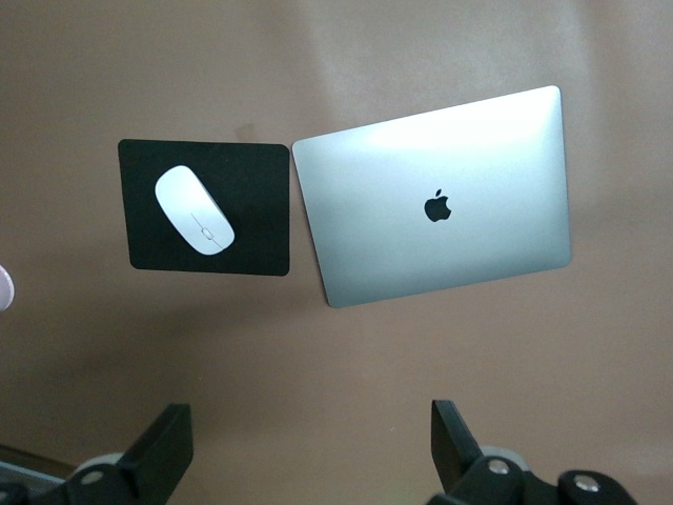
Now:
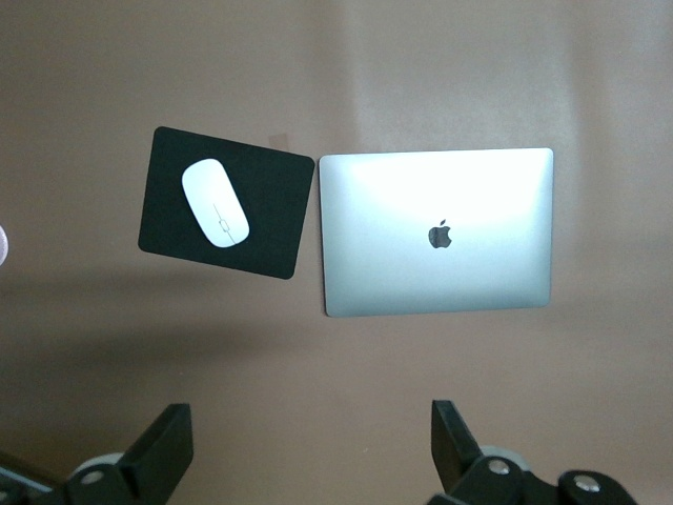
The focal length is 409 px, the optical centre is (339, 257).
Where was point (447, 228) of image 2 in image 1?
[444, 198]
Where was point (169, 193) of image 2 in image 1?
[147, 208]
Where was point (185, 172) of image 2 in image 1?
[157, 183]
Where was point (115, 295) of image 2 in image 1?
[120, 314]
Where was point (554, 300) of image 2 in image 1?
[577, 257]
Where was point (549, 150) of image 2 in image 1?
[555, 88]
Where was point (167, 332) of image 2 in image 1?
[178, 343]
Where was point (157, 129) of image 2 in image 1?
[119, 143]
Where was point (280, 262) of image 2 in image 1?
[272, 260]
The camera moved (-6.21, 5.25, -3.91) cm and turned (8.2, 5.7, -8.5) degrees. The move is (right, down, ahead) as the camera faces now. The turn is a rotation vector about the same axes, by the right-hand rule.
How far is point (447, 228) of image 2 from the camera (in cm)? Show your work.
Same point in image 1: (444, 198)
Lens distortion: small
Without the rotation = (444, 198) rotated by (-8.2, -5.7, 8.5) degrees = (404, 270)
Parallax in x = 404 - 447 = -43 px
Pixels from centre = 404 - 339 = 65 px
Depth = (focal length × move right - pixels from centre × move ahead) / parallax = (409 × (-6.21) - 65 × (-3.91)) / (-43) = (-2539.89 - (-254.15)) / (-43) = -2285.74 / (-43) = 53.2 cm
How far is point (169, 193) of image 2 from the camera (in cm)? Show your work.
Same point in image 1: (147, 208)
Lens distortion: small
Without the rotation = (147, 208) rotated by (-8.2, -5.7, 8.5) degrees = (103, 234)
Parallax in x = 103 - 169 = -66 px
Pixels from centre = 103 - 339 = -236 px
Depth = (focal length × move right - pixels from centre × move ahead) / parallax = (409 × (-6.21) - (-236) × (-3.91)) / (-66) = (-2539.89 - 922.76) / (-66) = -3462.65 / (-66) = 52.5 cm
